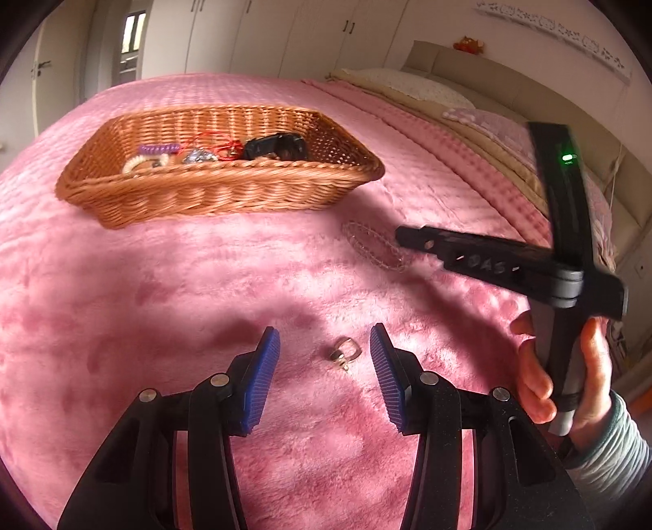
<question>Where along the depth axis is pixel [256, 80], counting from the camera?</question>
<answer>The depth is 32.9 inches.</answer>
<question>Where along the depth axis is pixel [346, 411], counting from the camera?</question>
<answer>The depth is 4.7 inches.</answer>
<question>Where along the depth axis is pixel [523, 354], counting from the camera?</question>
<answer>The depth is 5.2 inches.</answer>
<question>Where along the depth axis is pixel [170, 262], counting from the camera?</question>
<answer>The depth is 5.9 inches.</answer>
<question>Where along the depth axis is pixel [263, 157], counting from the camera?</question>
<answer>The depth is 9.0 inches.</answer>
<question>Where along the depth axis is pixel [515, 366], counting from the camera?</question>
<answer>The depth is 6.7 inches.</answer>
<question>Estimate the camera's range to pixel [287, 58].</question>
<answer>The depth is 57.5 inches.</answer>
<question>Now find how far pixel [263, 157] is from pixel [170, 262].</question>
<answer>I'd say 5.5 inches.</answer>
